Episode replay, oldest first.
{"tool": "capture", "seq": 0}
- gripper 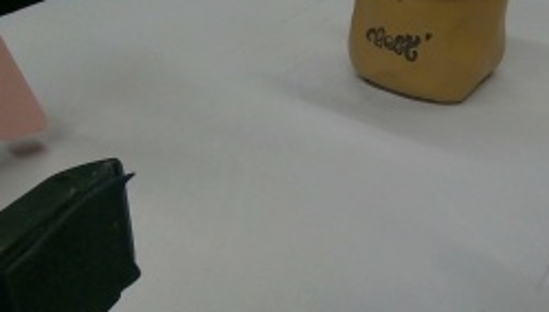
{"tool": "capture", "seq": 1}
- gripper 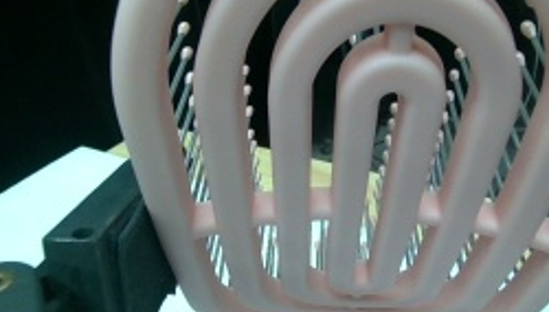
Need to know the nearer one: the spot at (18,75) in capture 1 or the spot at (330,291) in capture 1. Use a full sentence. Depth-wise, of the spot at (18,75) in capture 1 and the spot at (330,291) in capture 1, the nearer is the spot at (330,291) in capture 1.
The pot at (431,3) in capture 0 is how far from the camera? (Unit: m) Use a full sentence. From where the picture was taken, the pot at (431,3) in capture 0 is about 0.21 m away.
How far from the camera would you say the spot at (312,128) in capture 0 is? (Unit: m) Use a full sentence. The spot at (312,128) in capture 0 sits 0.25 m from the camera.
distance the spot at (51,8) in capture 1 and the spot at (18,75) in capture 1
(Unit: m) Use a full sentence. Going straight from the spot at (51,8) in capture 1 to the spot at (18,75) in capture 1 covers 0.18 m.
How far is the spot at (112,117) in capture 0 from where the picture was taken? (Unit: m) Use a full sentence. The image puts the spot at (112,117) in capture 0 at a depth of 0.29 m.
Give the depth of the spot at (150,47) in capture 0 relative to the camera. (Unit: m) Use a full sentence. Measured from the camera, the spot at (150,47) in capture 0 is 0.36 m away.
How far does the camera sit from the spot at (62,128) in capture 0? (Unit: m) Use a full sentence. The camera is separated from the spot at (62,128) in capture 0 by 0.29 m.
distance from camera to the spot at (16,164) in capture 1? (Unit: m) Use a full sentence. In camera coordinates, the spot at (16,164) in capture 1 has a depth of 1.19 m.
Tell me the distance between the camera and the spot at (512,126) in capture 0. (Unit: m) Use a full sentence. In camera coordinates, the spot at (512,126) in capture 0 has a depth of 0.22 m.
